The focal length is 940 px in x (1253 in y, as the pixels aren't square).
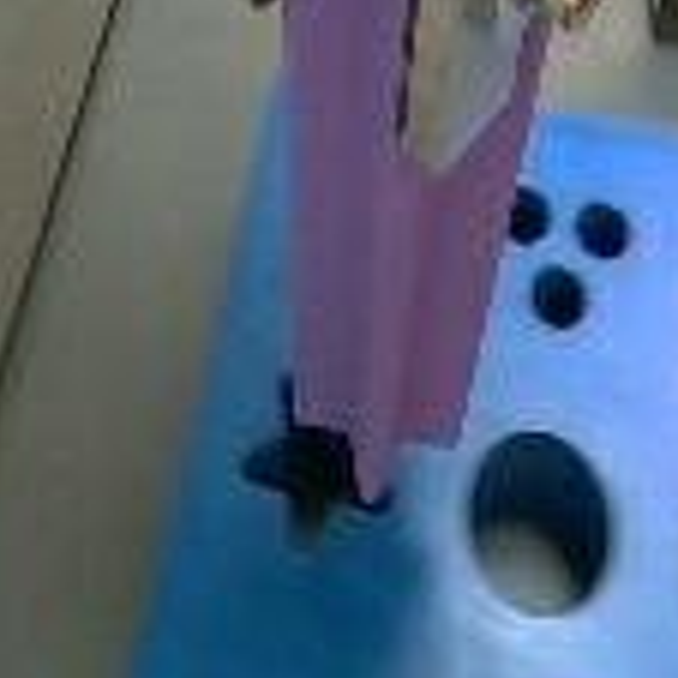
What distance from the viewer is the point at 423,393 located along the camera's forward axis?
0.21m

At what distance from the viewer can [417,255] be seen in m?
0.17

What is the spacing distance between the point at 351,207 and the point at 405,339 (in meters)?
0.03

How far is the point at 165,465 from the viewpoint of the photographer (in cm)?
34.5

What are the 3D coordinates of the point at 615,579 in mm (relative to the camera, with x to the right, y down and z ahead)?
(77, 50, 271)

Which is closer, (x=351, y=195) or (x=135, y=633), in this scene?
(x=351, y=195)

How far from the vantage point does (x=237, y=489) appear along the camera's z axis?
0.28m

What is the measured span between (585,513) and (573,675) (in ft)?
0.16

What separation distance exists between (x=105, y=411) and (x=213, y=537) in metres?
0.09

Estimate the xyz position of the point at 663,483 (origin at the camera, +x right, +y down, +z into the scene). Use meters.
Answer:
(0.094, 0.031, 0.281)

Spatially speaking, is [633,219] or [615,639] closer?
[615,639]

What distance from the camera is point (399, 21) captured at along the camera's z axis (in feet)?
0.43

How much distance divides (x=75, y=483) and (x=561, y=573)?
171 mm

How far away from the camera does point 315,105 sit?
16.0 cm

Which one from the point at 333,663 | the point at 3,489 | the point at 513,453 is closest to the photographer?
the point at 333,663

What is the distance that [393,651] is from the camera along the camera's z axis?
26.5cm

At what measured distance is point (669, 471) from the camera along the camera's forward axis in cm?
28.3

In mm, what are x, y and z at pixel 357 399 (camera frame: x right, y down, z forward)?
(4, 10, 209)

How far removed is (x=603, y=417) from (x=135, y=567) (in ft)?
0.53

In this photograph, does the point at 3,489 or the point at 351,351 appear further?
the point at 3,489

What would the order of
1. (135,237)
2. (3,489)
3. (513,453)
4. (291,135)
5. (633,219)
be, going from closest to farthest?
1. (291,135)
2. (513,453)
3. (633,219)
4. (3,489)
5. (135,237)

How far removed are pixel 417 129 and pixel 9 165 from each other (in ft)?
0.91

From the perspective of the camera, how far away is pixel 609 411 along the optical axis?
0.955 ft
